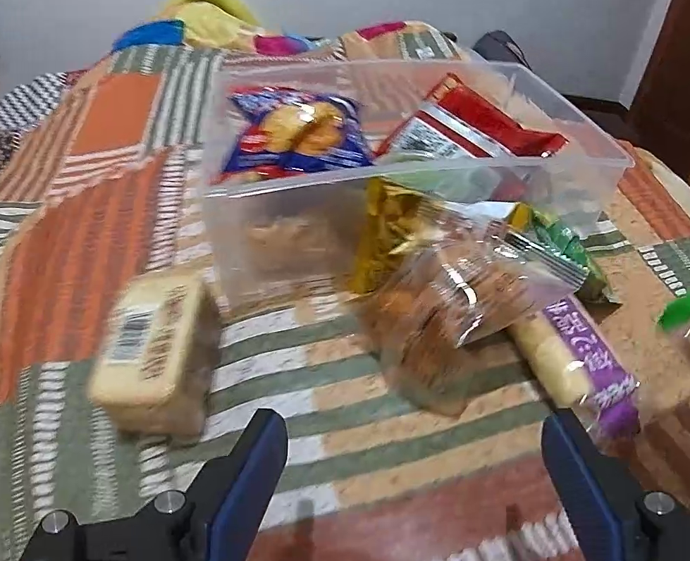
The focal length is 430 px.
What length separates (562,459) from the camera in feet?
0.287

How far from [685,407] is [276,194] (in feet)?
0.773

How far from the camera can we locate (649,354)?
0.197 meters

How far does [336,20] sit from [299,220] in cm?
154.3

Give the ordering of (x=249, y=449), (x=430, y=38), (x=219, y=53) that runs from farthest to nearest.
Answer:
(x=430, y=38) → (x=219, y=53) → (x=249, y=449)

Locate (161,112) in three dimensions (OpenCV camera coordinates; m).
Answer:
(-0.266, -0.235, 0.543)

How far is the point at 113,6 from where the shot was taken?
114.4 centimetres

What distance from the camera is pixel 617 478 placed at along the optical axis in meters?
0.070

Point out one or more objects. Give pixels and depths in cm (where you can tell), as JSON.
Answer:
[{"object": "patchwork bedspread", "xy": [64, 242], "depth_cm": 28.6}, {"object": "clear bin", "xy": [585, 144]}]

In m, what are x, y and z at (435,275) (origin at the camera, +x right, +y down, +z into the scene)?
(0.038, -0.002, 0.180)

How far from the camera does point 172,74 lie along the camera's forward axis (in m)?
0.594

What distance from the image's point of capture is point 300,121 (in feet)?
0.709

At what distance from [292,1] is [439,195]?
4.931 ft

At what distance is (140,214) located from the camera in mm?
304

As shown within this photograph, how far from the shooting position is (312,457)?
173 mm

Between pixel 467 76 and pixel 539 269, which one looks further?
pixel 467 76

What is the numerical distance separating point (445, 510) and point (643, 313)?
0.581 feet

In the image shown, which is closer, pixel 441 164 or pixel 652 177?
pixel 441 164
